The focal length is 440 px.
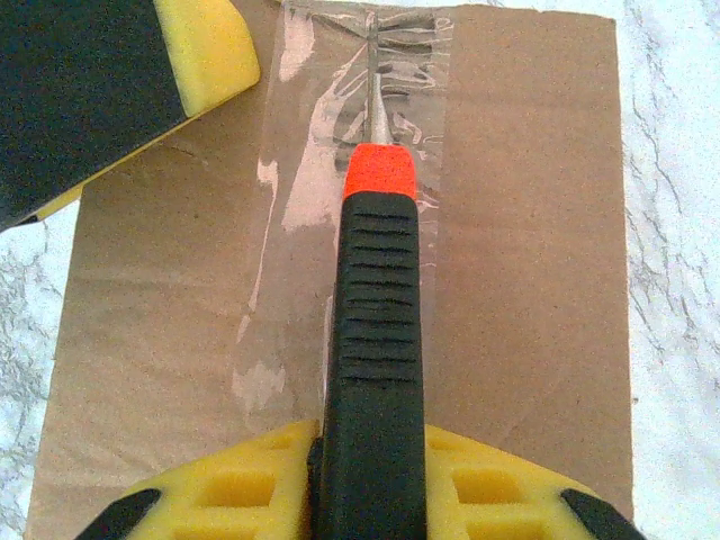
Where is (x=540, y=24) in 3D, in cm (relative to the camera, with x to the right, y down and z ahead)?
(4.7, -6.5, 11.4)

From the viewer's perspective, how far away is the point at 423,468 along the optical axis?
6.1 cm

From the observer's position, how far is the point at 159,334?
0.102 meters

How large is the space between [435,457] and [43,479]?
8.8 cm

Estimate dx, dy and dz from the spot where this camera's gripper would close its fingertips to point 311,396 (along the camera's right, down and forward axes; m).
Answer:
(-0.012, -0.008, 0.009)

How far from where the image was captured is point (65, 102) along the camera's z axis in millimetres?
70

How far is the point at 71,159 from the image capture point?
2.81 inches

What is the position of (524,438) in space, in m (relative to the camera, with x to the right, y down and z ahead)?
(0.039, 0.039, 0.104)

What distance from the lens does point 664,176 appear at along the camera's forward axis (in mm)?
290

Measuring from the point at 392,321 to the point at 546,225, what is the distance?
62mm

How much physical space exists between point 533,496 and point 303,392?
0.178ft

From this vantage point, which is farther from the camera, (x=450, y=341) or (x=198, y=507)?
(x=450, y=341)

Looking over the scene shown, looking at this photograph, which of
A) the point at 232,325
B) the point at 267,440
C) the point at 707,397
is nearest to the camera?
the point at 267,440

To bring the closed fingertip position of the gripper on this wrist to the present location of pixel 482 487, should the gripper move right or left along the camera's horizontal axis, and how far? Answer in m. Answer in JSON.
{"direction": "right", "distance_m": 0.019}

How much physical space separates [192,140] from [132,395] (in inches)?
2.42

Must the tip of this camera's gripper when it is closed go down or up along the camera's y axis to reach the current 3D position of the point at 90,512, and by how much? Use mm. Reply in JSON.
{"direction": "down", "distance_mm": 18}

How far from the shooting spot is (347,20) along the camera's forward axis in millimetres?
110

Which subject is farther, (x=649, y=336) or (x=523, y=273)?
(x=649, y=336)

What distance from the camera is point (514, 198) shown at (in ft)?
0.359

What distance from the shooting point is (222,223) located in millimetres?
104

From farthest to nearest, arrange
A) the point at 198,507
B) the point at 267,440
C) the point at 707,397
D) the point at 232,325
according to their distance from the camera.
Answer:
the point at 707,397, the point at 232,325, the point at 267,440, the point at 198,507

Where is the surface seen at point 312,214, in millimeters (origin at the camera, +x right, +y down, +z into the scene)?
(-11, -14, 107)

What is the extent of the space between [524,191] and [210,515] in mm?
95

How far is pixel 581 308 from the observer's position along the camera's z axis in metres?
0.108

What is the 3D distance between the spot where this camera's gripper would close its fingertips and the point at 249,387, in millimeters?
29

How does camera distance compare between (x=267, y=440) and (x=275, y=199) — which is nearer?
(x=267, y=440)
